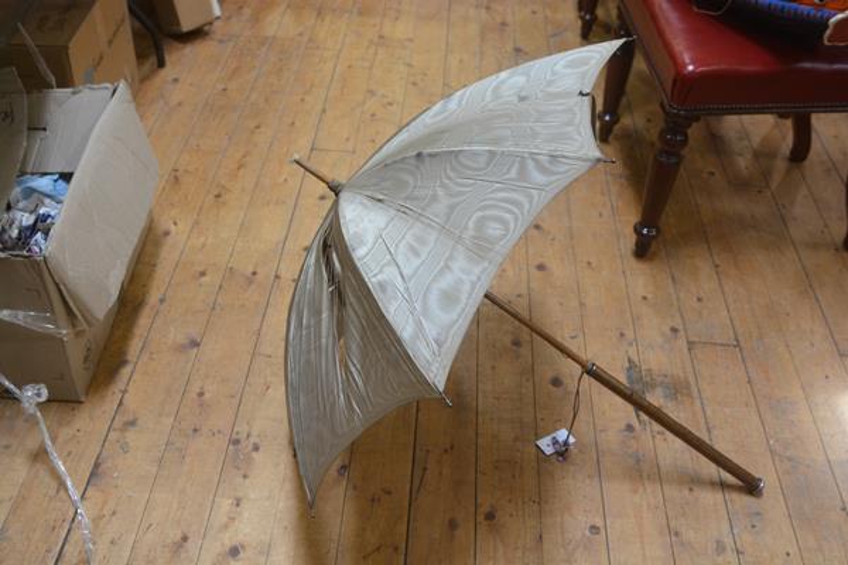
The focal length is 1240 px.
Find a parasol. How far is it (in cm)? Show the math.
Location: (436, 253)
Edges: (296, 452), (614, 41)
Size in pixels = √((614 − 296)² + (452 − 41)²) = 520 px
Physical size ≈ 75.0 cm
Distance = focal length × physical size ÷ size in pixels = 1240 × 75.0 ÷ 520 = 178.8 cm
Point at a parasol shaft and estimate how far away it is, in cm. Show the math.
Location: (636, 400)
Edges: (486, 293), (763, 488)
Size in pixels = √((763 − 486)² + (488 − 293)²) = 339 px
Physical size ≈ 56.3 cm
Distance = focal length × physical size ÷ size in pixels = 1240 × 56.3 ÷ 339 = 205.9 cm
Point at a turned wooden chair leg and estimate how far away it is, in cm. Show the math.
Location: (662, 178)
Edges: (638, 256), (680, 113)
Size in pixels = √((680 − 638)² + (256 − 113)²) = 149 px
Physical size ≈ 29.9 cm
Distance = focal length × physical size ÷ size in pixels = 1240 × 29.9 ÷ 149 = 248.8 cm
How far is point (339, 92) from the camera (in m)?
3.106
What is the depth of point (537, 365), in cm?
237.5
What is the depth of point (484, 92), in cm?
200.2
